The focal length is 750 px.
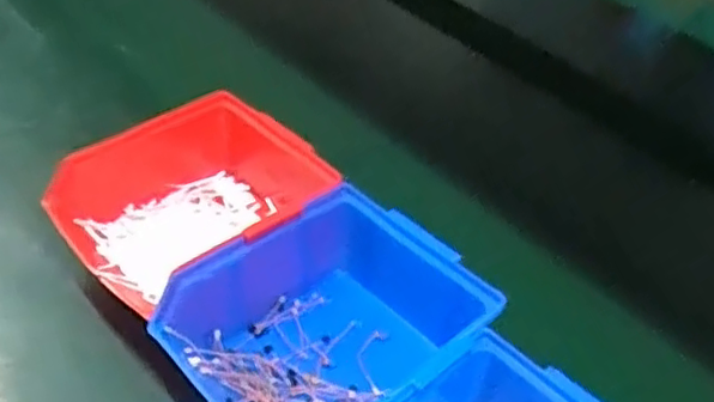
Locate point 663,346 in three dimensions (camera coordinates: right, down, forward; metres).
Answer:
(0.205, 0.098, 0.502)

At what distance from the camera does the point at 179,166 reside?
1.600 feet

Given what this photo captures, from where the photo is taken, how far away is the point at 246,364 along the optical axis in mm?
393

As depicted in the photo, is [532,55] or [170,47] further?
[532,55]

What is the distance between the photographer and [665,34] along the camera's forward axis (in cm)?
112.8

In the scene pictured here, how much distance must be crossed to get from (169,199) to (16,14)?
0.993ft

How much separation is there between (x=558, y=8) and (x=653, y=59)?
243 mm

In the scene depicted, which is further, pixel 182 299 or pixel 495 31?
pixel 495 31

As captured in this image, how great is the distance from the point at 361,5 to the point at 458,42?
0.395ft

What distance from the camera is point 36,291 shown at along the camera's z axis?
43.5 cm

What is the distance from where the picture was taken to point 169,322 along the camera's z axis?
37.5 cm

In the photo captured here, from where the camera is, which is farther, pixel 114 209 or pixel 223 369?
pixel 114 209

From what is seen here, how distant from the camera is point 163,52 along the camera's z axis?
66.3cm

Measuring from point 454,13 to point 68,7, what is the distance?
0.399m

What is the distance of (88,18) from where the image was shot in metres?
0.688

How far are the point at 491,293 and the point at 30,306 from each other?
0.260 m

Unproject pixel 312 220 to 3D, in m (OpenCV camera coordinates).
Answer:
(-0.025, 0.011, 0.414)

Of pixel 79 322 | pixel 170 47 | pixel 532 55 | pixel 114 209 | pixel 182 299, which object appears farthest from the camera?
pixel 532 55

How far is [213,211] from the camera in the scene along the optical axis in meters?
0.486

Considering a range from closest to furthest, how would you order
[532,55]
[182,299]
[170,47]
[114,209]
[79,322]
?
[182,299], [79,322], [114,209], [170,47], [532,55]

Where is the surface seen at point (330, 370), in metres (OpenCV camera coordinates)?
(-0.015, 0.092, 0.404)

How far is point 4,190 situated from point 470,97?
51.6 cm

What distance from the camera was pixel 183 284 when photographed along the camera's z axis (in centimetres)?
37.2
